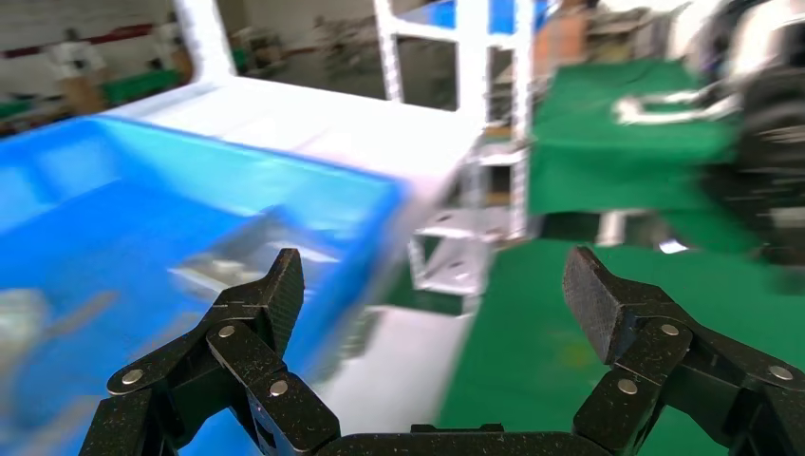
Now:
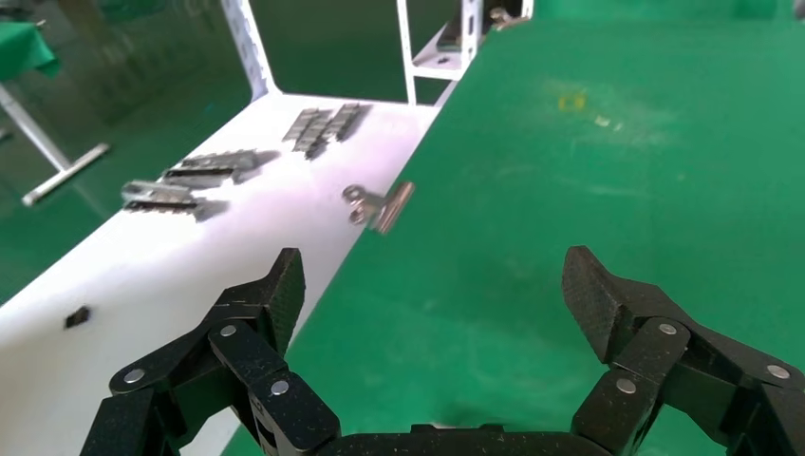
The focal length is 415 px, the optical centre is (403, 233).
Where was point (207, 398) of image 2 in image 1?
on the gripper
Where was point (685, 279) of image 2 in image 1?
out of view
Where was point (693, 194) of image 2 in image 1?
out of view
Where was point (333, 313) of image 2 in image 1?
out of view
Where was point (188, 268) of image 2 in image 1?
out of view
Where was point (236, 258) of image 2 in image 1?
out of view
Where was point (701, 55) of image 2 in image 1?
[705, 308]
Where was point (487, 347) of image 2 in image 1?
out of view
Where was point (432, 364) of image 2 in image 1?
out of view
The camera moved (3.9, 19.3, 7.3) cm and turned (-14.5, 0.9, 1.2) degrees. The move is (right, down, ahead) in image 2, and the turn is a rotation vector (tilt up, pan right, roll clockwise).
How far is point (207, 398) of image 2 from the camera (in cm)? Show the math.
Match in image 1: it moves with the camera, so can't triangulate
Estimated depth ≈ 10.1 cm
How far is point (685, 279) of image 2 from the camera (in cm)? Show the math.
Match in image 1: out of view, so can't triangulate
Estimated depth ≈ 33.2 cm
